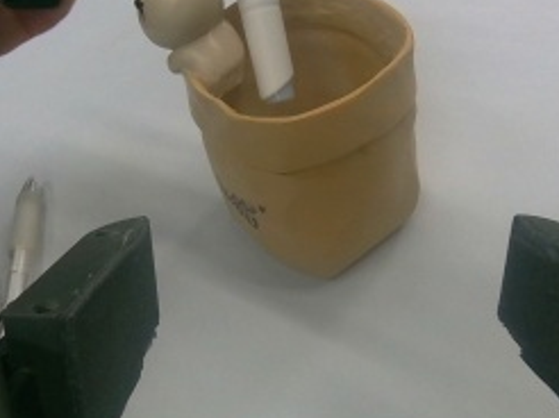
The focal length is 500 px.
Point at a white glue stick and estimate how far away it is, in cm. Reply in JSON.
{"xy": [273, 51], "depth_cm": 15.5}
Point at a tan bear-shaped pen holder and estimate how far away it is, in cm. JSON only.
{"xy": [310, 153], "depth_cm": 13.9}
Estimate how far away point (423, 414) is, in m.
0.15
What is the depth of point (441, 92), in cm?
24.4
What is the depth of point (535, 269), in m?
0.09
